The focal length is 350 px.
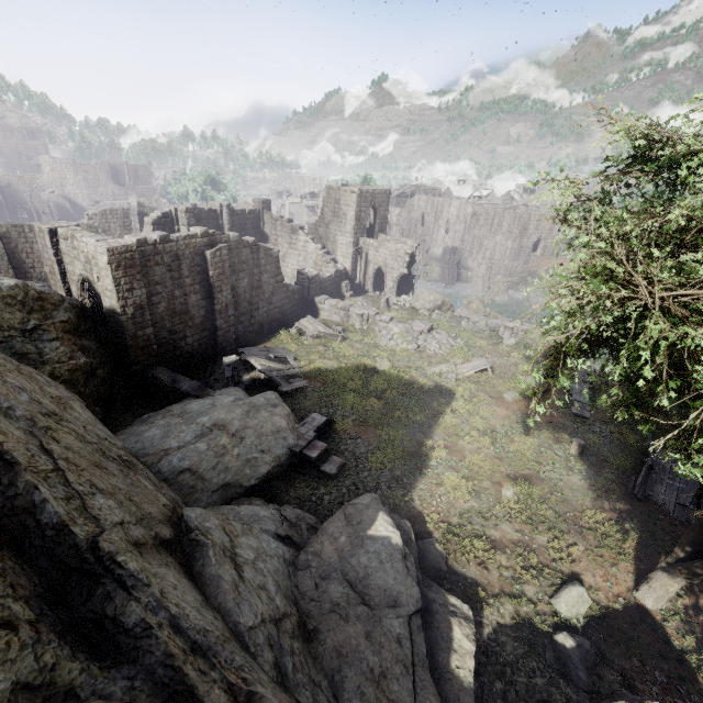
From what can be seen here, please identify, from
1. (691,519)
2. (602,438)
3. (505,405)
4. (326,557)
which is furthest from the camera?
(505,405)

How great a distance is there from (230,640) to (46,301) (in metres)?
14.1

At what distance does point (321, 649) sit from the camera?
6656mm

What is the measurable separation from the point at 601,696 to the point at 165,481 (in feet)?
40.8

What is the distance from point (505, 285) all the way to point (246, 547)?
49.7 m

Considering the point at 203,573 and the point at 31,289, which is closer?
the point at 203,573

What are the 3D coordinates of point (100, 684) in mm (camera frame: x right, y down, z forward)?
(-2732, 3629, 3826)

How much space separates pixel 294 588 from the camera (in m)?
7.82

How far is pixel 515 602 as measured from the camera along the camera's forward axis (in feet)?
30.2

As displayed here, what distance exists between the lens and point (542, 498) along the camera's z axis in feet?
39.8

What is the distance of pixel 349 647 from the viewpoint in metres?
6.73

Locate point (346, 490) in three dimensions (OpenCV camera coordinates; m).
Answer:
(-0.18, 4.95, 12.52)

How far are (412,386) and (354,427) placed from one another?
4856mm

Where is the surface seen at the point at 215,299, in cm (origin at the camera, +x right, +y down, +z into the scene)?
(-774, -298, 2006)

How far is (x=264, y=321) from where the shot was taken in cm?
2489

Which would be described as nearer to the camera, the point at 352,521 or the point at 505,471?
the point at 352,521

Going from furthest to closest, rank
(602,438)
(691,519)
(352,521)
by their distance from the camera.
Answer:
(602,438), (691,519), (352,521)

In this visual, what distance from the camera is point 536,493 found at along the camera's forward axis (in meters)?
12.5

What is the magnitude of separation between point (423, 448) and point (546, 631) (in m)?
6.63

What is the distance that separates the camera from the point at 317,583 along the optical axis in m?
8.05

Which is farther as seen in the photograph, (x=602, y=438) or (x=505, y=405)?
(x=505, y=405)

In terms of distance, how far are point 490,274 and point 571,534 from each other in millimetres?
46115

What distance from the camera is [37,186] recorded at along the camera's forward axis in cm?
7181
